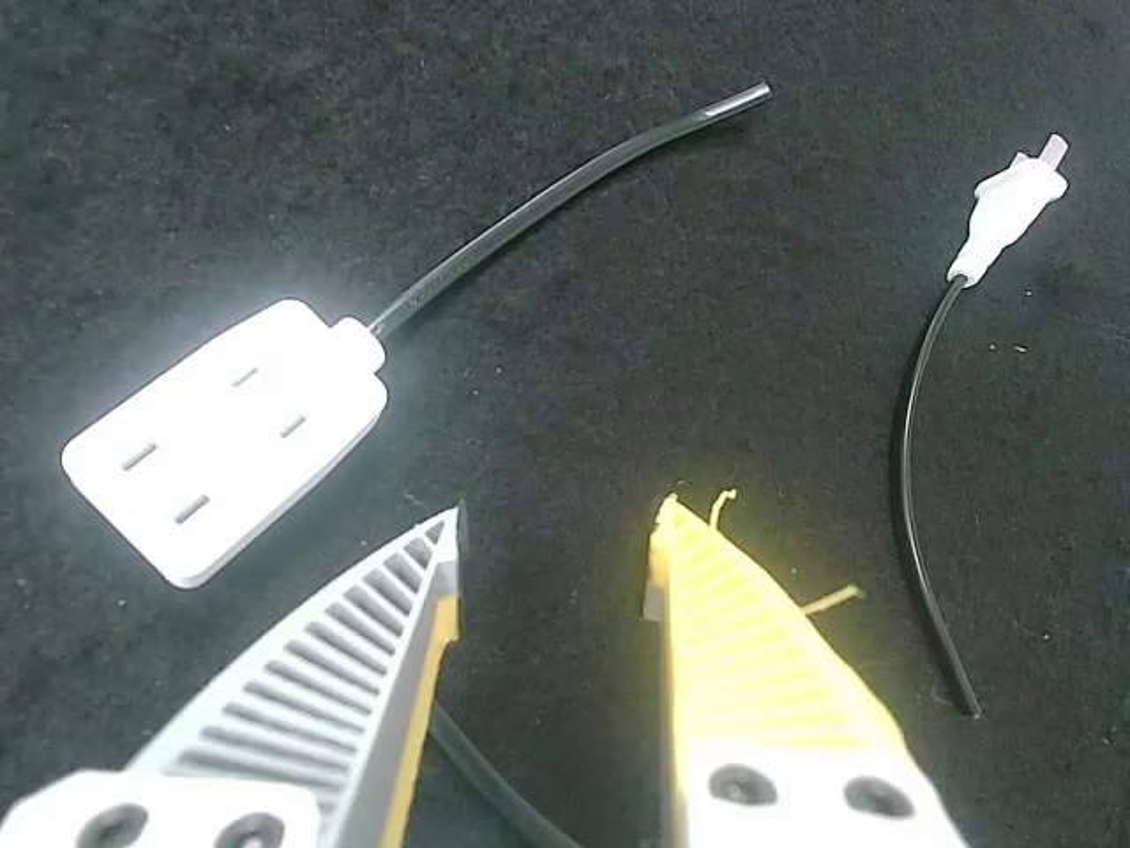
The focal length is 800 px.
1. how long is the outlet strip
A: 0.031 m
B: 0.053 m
B: 0.053 m
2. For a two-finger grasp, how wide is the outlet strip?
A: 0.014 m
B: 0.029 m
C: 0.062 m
B: 0.029 m
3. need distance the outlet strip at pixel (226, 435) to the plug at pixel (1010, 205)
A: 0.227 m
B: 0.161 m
A: 0.227 m
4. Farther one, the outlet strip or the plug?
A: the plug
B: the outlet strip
A: the plug
